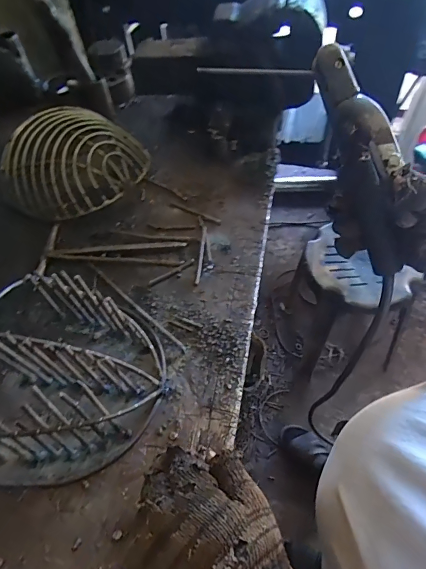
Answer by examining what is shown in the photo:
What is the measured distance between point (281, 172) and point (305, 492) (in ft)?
4.53

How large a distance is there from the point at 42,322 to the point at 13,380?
0.289 ft

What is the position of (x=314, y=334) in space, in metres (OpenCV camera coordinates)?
(0.374, 0.186, 1.429)

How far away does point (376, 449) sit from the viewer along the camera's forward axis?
301 millimetres

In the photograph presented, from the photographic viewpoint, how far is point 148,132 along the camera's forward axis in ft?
2.55

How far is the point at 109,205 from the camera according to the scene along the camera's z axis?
0.61m

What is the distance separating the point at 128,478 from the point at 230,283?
269 millimetres

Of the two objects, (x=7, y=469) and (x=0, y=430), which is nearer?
(x=0, y=430)

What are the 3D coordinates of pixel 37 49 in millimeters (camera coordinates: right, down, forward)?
(-556, -742, 1225)

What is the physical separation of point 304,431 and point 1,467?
1007mm

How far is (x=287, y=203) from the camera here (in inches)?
71.46

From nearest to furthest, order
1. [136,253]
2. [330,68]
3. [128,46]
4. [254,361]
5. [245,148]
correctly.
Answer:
[330,68], [136,253], [245,148], [254,361], [128,46]

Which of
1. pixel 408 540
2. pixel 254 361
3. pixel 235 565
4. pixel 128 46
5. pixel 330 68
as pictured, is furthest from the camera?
pixel 128 46

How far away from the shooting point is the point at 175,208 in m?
0.63

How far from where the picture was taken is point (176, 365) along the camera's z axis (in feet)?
1.54

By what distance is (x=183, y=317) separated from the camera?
511 mm

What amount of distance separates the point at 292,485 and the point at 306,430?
0.544 feet

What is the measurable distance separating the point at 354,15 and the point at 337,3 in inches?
4.65

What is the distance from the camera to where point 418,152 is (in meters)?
1.41

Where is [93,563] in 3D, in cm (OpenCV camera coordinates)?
(-10.9, 25.4, 35.3)

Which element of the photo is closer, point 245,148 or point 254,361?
point 245,148

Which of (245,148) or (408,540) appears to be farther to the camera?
(245,148)

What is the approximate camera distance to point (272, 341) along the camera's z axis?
1.42 m
